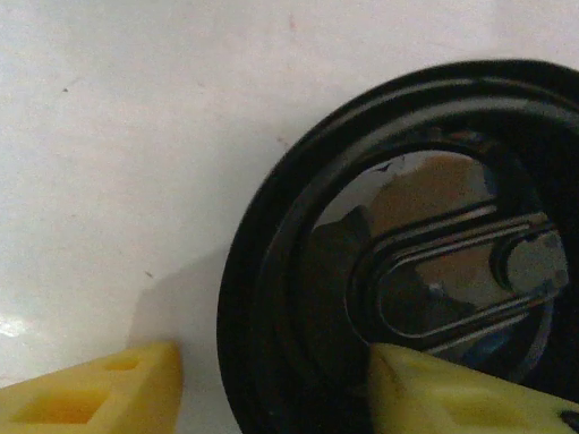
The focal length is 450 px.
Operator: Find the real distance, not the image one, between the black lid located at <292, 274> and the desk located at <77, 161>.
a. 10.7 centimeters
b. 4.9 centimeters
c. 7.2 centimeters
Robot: b
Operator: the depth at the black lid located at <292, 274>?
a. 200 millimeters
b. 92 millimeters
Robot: b
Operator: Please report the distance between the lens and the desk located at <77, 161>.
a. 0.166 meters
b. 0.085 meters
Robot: b
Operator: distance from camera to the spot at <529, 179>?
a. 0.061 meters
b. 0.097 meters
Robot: b
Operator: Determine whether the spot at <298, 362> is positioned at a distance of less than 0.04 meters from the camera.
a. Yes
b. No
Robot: b
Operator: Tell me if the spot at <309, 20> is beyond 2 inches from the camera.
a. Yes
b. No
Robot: a
